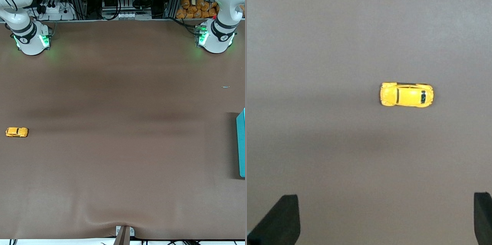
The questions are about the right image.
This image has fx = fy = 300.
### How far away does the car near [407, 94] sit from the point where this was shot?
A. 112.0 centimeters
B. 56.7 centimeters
B. 56.7 centimeters

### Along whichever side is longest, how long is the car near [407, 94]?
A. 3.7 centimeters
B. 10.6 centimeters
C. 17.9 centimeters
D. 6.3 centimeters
B. 10.6 centimeters

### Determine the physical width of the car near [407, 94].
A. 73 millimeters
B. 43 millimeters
B. 43 millimeters

